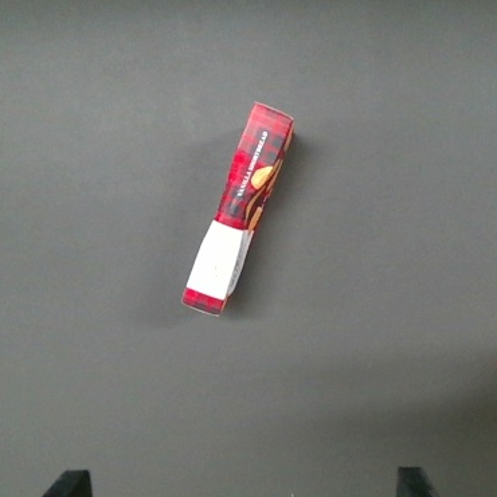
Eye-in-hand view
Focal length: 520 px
> From the camera, how far is the red cookie box seen at column 239, row 210, in centimetres?
~50.5 cm
